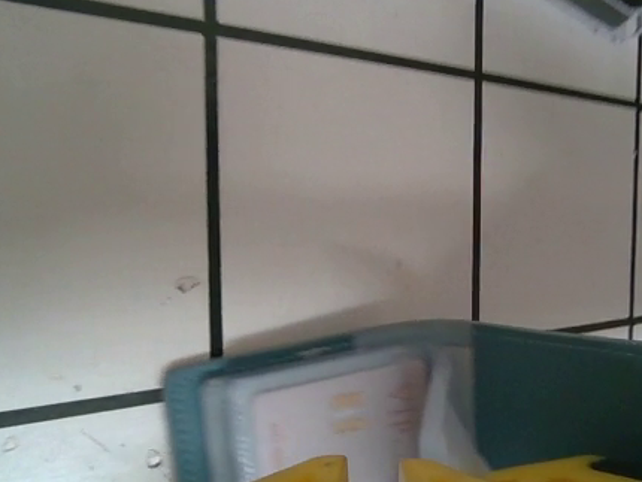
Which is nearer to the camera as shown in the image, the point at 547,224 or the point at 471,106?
the point at 471,106

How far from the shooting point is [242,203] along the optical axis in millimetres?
173

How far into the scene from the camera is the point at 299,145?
0.18 m

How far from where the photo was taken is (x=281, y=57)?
0.18 meters

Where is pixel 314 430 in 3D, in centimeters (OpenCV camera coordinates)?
(-0.2, 5.5, 17.0)

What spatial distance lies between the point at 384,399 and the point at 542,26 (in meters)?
0.16

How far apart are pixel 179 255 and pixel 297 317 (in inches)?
1.60

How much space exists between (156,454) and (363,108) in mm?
121

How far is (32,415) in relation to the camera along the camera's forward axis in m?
0.15

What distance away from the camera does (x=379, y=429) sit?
18.0 cm

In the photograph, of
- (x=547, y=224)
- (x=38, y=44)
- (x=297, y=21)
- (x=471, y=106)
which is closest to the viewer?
(x=38, y=44)

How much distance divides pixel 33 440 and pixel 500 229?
0.17 metres

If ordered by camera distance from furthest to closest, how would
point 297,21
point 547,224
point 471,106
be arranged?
1. point 547,224
2. point 471,106
3. point 297,21

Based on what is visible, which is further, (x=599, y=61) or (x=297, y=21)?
(x=599, y=61)

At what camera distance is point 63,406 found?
0.496 feet

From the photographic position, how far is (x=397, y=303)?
0.657 ft

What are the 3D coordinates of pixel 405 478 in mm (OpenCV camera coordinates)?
(12, 32, 78)

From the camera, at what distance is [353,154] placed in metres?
0.19

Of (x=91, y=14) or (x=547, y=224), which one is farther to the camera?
(x=547, y=224)

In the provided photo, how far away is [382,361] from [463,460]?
0.135ft

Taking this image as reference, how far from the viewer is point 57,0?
0.15 metres

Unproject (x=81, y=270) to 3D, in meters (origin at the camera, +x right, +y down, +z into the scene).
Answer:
(-0.060, 0.008, 0.153)

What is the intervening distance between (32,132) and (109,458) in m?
0.09
